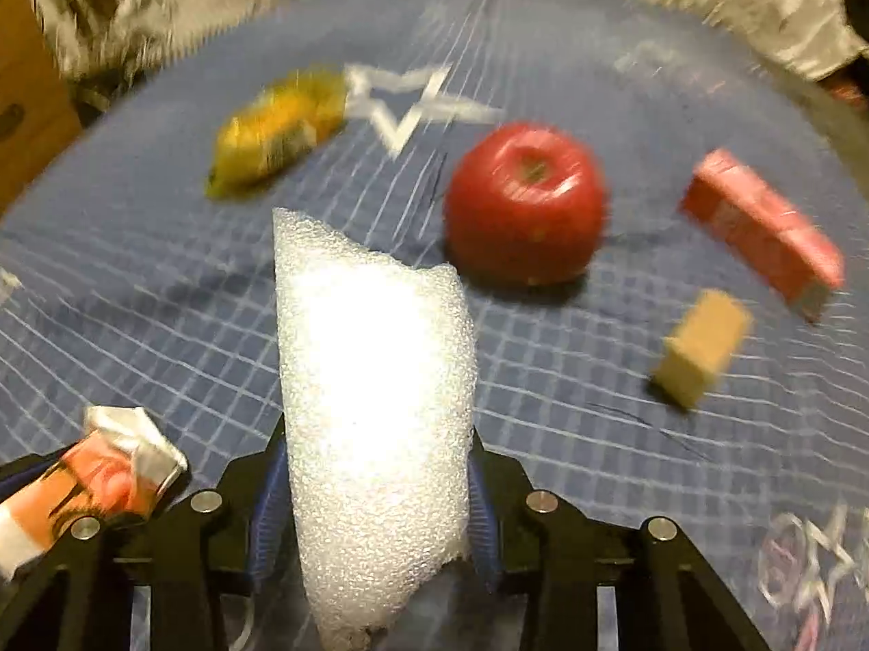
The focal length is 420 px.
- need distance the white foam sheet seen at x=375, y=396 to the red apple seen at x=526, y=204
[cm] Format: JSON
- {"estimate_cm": 11}
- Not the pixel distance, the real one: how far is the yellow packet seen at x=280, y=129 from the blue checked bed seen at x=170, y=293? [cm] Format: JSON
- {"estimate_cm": 13}
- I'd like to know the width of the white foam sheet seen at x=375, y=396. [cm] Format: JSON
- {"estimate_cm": 5}
